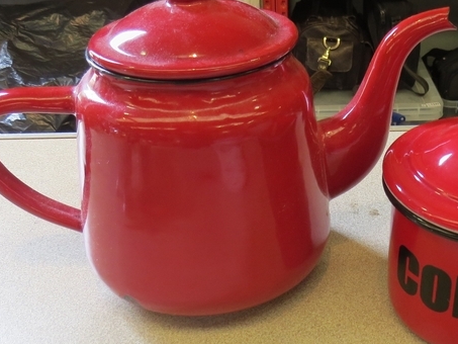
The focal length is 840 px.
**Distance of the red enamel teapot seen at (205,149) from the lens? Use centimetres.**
52.6 centimetres.

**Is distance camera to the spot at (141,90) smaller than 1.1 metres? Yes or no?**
Yes.

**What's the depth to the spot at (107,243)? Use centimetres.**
57.4 centimetres.

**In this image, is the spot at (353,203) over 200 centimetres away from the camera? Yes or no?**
No.

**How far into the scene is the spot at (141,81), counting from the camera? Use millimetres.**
523 millimetres.

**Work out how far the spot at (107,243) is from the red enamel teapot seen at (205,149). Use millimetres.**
108 millimetres.

